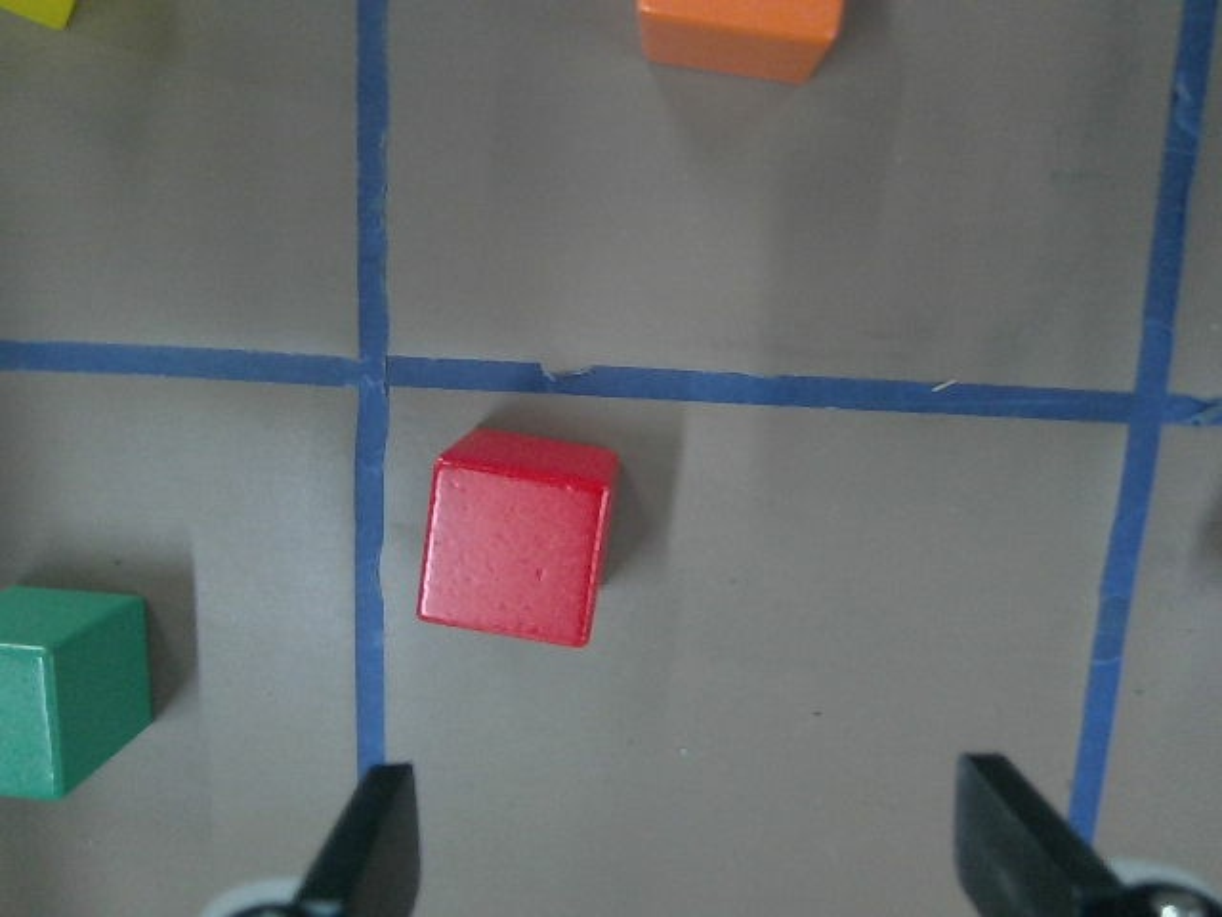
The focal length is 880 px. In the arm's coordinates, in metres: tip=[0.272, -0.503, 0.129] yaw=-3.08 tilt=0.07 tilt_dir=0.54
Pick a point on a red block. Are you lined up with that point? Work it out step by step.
Red block: at (520, 507)
Going straight down, the gripper lands at: (678, 583)
Gap right in the picture ≈ -0.042 m
Gap up in the picture ≈ 0.038 m
Picture right, in the arm's axes = (cos(yaw), sin(yaw)) = (cos(-3.08), sin(-3.08)) = (-0.998, -0.062)
Picture up, in the arm's axes = (-sin(yaw), cos(yaw)) = (0.062, -0.998)
Move = gap right × picture right + gap up × picture up = -0.042 × (-0.998, -0.062) + 0.038 × (0.062, -0.998) = (0.044, -0.035) m
New position = tip + move = (0.272, -0.503) + (0.044, -0.035) = (0.316, -0.538) m
Distance to move = √(0.044² + (-0.035)²) = 0.056 m
Lined up (within 0.02 m)? 0.056 ≥ 0.02, so no
